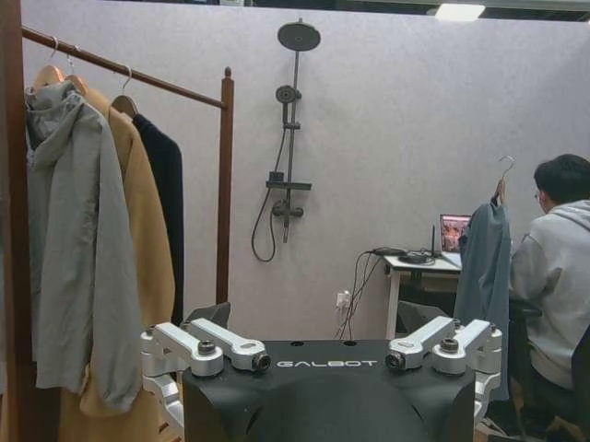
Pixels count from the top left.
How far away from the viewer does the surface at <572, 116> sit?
Roughly 2.19 m
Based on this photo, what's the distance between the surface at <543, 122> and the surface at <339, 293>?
Roughly 1.64 m
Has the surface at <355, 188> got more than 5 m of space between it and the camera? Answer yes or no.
No
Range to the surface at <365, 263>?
Roughly 2.30 m
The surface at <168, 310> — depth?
Roughly 0.85 m
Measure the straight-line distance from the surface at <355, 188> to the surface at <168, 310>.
Roughly 1.63 m
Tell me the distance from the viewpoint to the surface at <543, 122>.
Roughly 2.20 m
